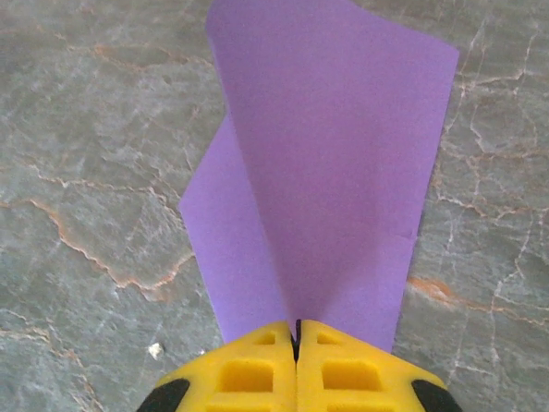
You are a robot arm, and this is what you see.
Tell me the sideways offset of the purple paper sheet located at [323, 171] relative to the end effector.
=> right by 0.9 cm
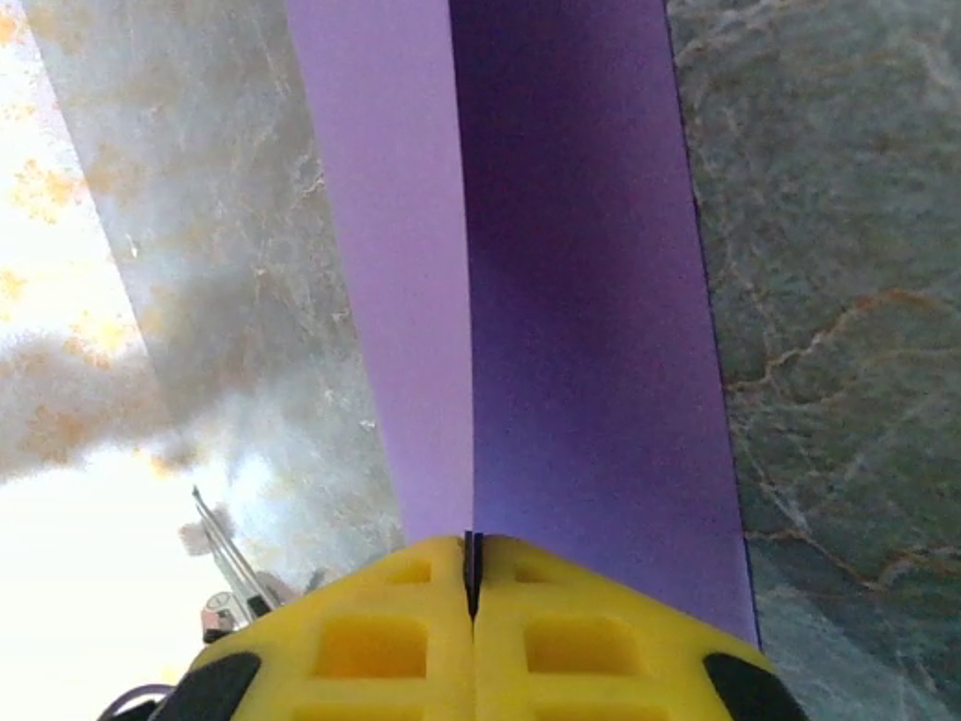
Tell me the sideways offset of the sheet located at [565, 236] relative to the end effector.
=> right by 1.1 cm
